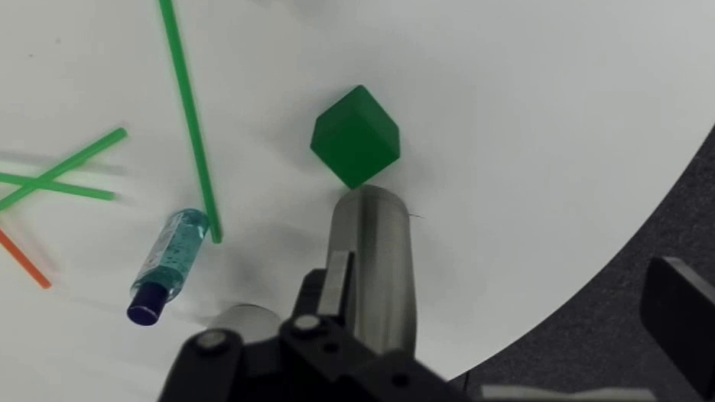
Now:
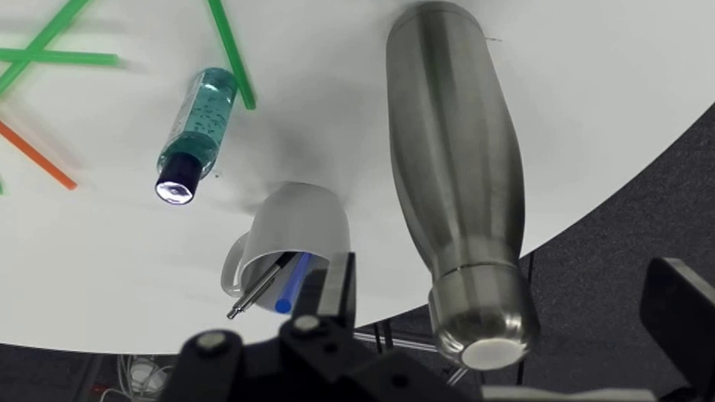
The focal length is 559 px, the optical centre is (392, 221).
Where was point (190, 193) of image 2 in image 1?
[155, 316]
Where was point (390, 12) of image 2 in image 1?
[340, 188]
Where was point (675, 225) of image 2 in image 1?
[601, 356]
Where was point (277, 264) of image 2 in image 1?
hidden
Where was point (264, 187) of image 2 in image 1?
[218, 304]
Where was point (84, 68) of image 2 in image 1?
[83, 197]
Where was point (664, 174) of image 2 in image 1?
[591, 308]
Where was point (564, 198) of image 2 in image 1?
[472, 341]
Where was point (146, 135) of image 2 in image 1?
[123, 253]
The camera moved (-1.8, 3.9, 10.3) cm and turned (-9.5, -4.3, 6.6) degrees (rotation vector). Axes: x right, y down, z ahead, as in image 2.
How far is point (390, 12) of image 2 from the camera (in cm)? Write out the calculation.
Match in image 1: (340, 188)
Lens distortion: small
Without the rotation = (340, 188) rotated by (9.5, 4.3, -6.6) degrees = (372, 98)
Disparity in y = 98 - 12 = 86 px
Pixels from centre = 98 - 221 = -123 px
Depth = (focal length · move down - pixels from centre · move ahead) / disparity = (559 · 3.9 - (-123) · 10.3) / 86 = (2180.1 - (-1266.9)) / 86 = 3447 / 86 = 40.1 cm
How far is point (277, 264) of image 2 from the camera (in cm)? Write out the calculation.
Match in image 1: hidden, so can't triangulate
Depth ≈ 47.2 cm
